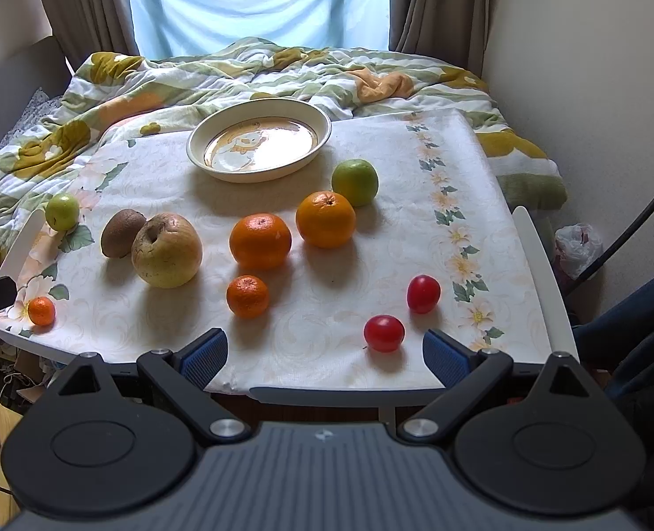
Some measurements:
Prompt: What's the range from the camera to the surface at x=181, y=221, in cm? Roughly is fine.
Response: 28 cm

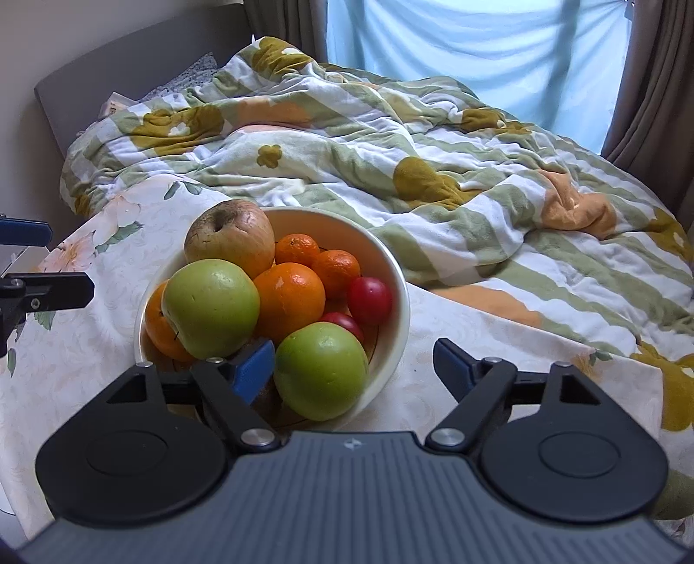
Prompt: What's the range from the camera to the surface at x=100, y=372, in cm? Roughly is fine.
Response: 20 cm

